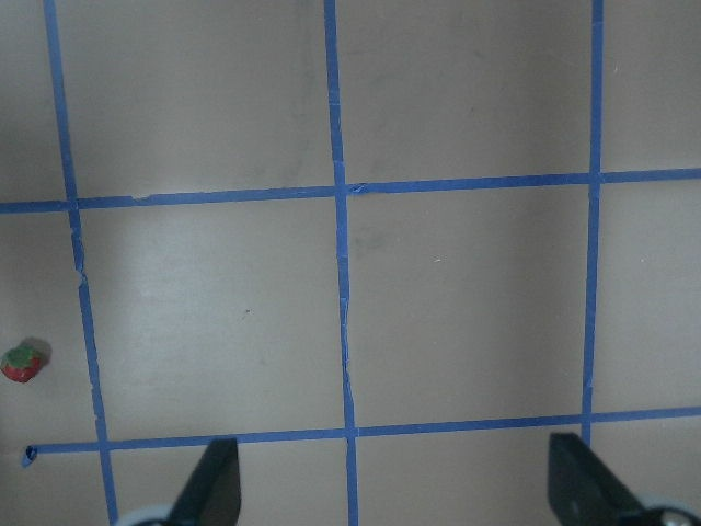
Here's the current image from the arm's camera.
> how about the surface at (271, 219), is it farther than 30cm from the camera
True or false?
true
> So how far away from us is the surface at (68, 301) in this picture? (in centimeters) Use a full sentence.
From the lens, the surface at (68, 301) is about 47.7cm away.
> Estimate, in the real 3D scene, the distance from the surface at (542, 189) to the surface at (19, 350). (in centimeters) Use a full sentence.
The Euclidean distance from the surface at (542, 189) to the surface at (19, 350) measures 51.0cm.
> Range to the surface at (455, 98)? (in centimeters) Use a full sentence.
The range from the camera to the surface at (455, 98) is 45.6cm.
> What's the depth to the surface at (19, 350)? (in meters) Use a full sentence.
Looking through the camera, the surface at (19, 350) is about 0.473m away.
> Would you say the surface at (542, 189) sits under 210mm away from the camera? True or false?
false
